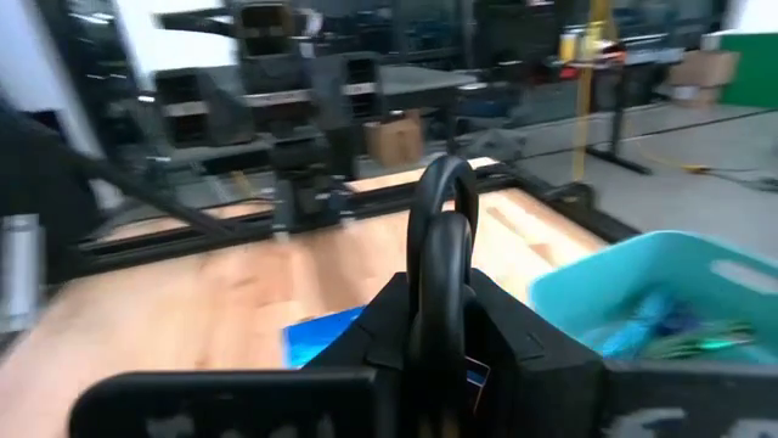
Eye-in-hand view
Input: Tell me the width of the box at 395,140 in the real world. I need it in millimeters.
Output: approx. 447 millimeters
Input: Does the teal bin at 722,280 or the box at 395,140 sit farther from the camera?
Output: the box
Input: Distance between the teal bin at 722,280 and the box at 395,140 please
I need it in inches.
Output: approx. 118.1 inches
